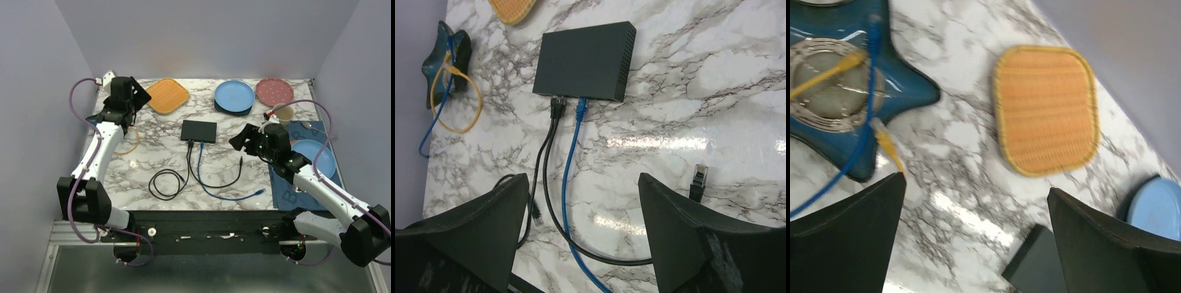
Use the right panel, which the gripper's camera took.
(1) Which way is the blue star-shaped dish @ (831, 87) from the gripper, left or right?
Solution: left
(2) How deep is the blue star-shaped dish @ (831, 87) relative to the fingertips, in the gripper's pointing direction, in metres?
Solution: 0.167 m
